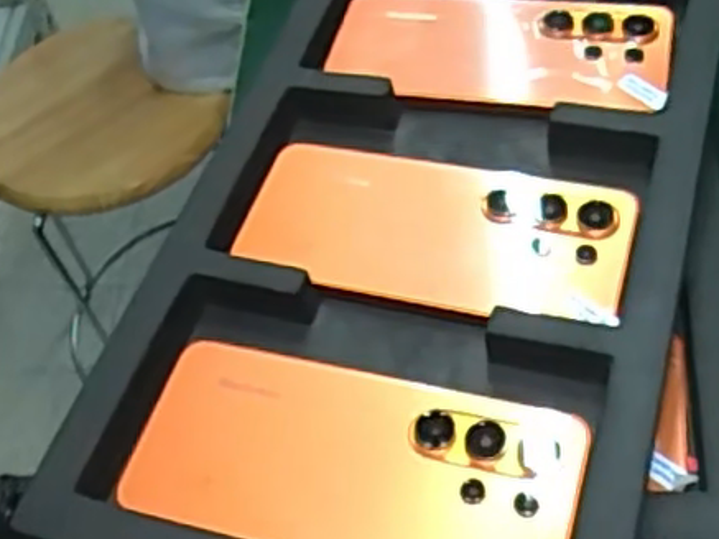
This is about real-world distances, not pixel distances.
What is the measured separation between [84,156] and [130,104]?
0.085m

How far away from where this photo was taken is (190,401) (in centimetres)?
41.2

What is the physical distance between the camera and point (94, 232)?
154.5 centimetres

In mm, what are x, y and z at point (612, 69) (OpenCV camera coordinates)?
(123, -97, 488)

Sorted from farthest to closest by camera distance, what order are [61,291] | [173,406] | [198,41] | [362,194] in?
[61,291]
[198,41]
[362,194]
[173,406]

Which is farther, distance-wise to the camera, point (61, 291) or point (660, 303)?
point (61, 291)

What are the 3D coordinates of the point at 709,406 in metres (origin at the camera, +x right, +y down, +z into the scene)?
(0.142, 0.056, 0.407)

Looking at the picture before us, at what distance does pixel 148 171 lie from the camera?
1101 millimetres

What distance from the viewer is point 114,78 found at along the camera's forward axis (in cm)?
118.1

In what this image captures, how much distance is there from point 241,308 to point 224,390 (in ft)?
0.135

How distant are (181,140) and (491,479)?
82.3 cm

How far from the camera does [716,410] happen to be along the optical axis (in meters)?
0.404

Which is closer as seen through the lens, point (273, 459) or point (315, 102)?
point (273, 459)

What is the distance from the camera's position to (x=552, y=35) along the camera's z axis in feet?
1.667

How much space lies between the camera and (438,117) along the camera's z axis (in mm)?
498

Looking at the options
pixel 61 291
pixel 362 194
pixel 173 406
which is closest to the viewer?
pixel 173 406

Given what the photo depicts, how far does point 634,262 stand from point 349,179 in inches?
5.35

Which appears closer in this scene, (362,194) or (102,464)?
(102,464)

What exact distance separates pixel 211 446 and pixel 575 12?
280mm

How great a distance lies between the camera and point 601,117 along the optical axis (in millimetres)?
459

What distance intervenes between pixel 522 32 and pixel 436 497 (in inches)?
9.97

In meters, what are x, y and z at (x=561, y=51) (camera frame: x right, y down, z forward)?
(0.101, -0.109, 0.501)

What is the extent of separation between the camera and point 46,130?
115.5 cm
